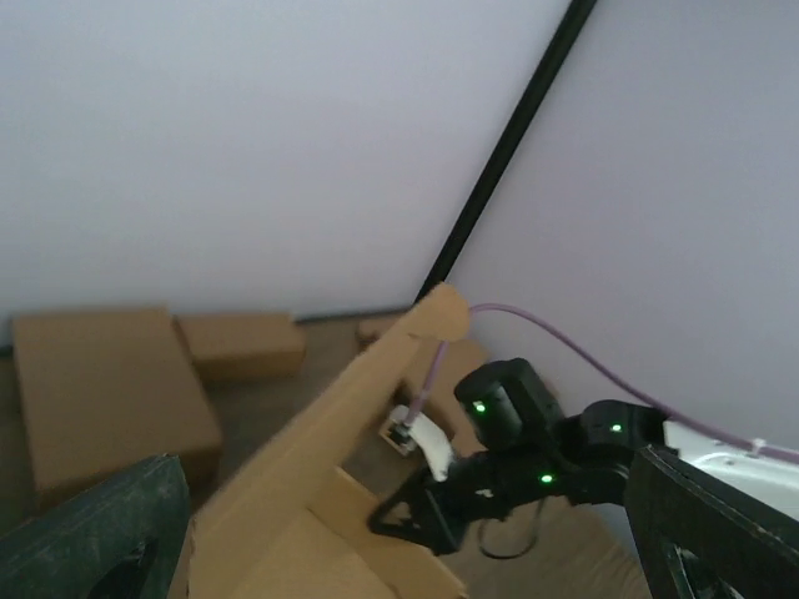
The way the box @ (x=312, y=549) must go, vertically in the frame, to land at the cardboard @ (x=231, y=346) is up.
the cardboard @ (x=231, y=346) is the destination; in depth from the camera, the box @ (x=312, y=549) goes farther
